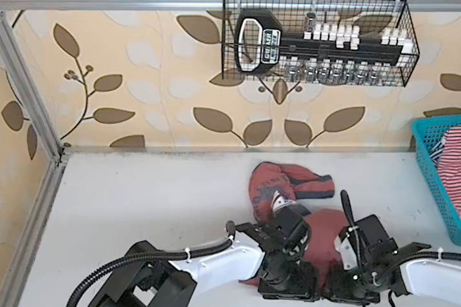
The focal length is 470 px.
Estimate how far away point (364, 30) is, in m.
0.972
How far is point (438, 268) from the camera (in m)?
0.630
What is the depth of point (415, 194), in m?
1.151
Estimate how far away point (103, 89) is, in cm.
111.8
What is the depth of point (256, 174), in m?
1.122
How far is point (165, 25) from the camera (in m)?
0.991
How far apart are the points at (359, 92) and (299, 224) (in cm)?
47.5
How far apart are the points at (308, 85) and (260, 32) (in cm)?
33.0
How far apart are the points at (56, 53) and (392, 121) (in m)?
0.816
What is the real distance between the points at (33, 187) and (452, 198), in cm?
103.1
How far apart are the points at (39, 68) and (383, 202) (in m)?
0.864
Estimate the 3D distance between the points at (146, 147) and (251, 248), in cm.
68.1
